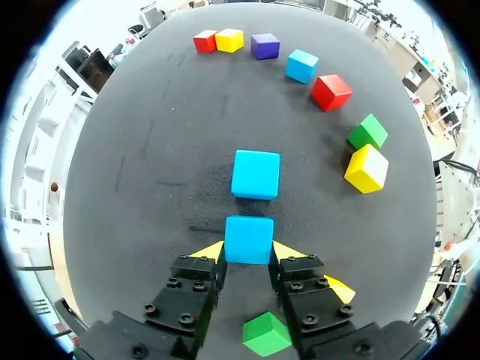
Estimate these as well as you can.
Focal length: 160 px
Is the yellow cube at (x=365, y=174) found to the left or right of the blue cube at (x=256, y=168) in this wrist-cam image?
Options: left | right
right
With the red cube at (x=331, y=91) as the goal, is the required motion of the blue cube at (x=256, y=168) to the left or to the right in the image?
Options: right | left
right
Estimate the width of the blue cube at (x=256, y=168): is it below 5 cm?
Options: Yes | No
Yes
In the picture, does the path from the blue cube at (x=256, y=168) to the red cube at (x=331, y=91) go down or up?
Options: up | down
up
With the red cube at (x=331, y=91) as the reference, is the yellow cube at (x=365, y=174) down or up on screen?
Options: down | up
down
